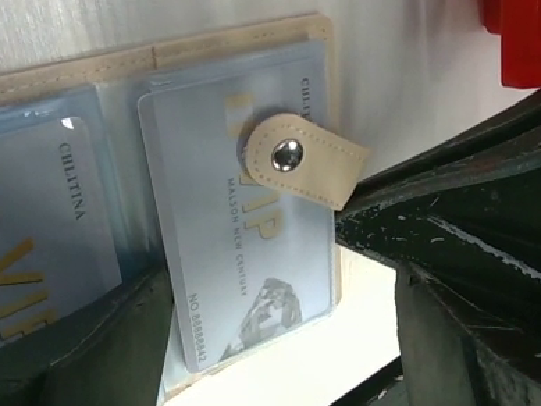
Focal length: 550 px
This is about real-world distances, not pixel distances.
1. need distance the point at 365,346 to the point at 75,178
Use a full sentence.
Measured in 3D, the distance from the point at 365,346 to the point at 75,178 is 15.1 cm.
2. Tell me: the point at 359,241 or the point at 365,346, which is nearer the camera? Use a full sentence.
Between the point at 359,241 and the point at 365,346, the one closer to the camera is the point at 359,241.
3. How far away from the viewer does the point at 419,281 sit? Use a full sentence.
The z-distance from the camera to the point at 419,281 is 12.4 cm.
4. depth of the point at 75,178
Use a full sentence.
The camera sees the point at 75,178 at a depth of 12.8 cm.
